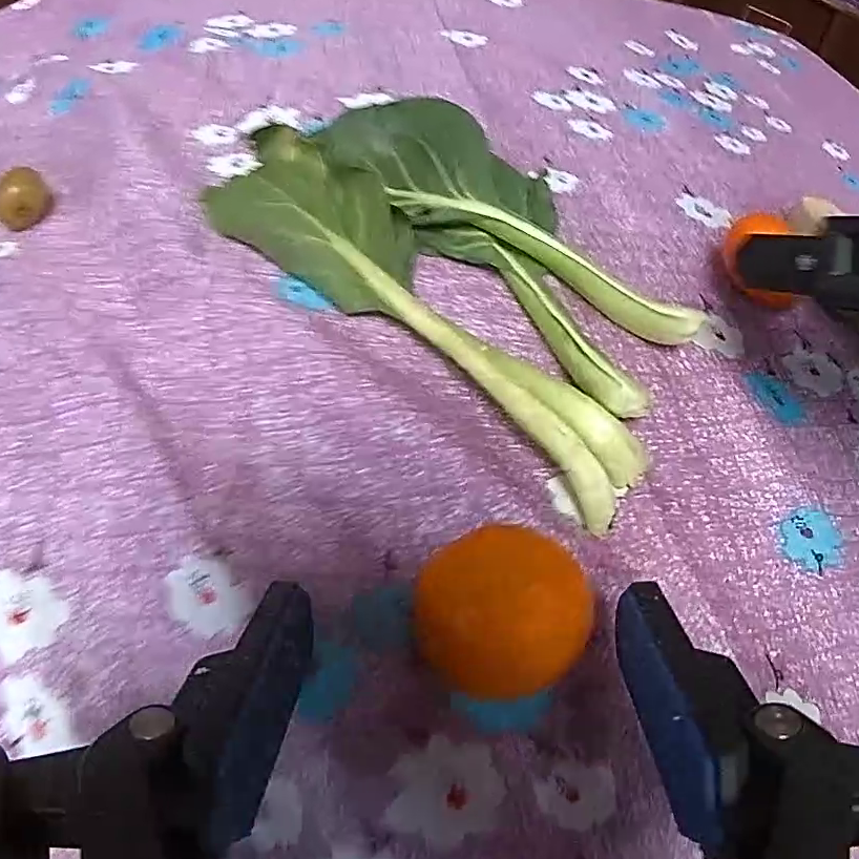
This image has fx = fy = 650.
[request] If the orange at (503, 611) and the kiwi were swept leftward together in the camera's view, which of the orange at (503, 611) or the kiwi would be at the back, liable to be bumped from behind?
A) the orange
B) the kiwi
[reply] A
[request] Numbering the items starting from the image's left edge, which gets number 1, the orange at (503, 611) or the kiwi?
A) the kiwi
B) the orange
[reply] A
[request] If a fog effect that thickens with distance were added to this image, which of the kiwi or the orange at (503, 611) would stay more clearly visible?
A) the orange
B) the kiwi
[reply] A
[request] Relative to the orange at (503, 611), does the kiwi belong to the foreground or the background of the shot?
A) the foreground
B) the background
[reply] B
